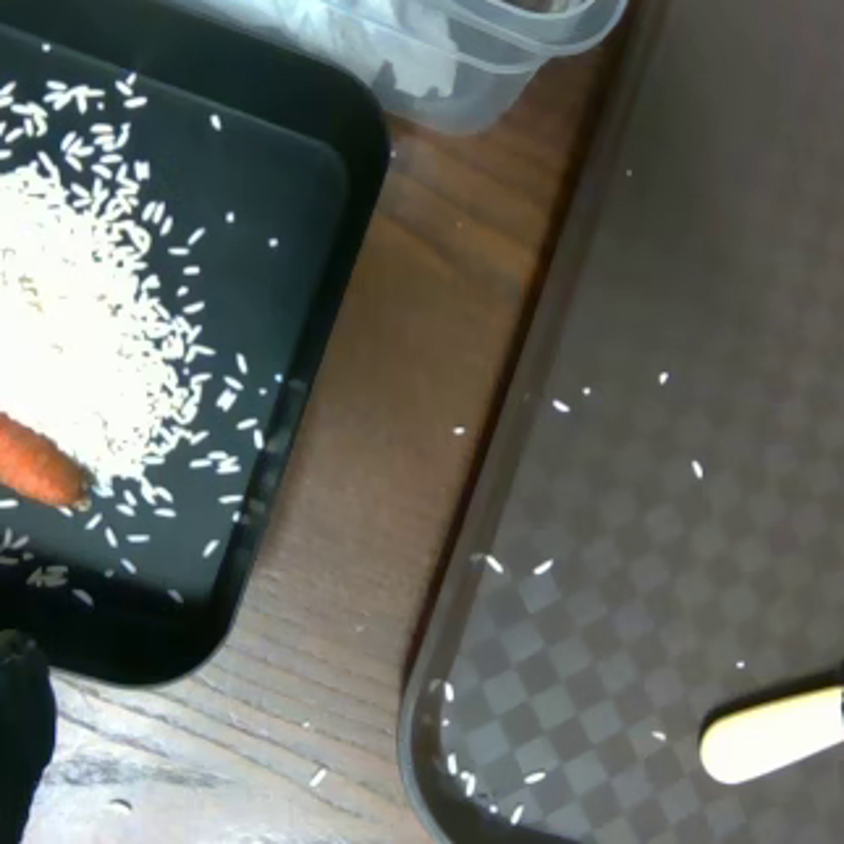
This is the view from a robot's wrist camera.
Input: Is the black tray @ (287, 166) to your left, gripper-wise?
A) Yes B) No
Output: A
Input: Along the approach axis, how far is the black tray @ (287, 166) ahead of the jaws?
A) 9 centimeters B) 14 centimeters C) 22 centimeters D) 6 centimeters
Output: C
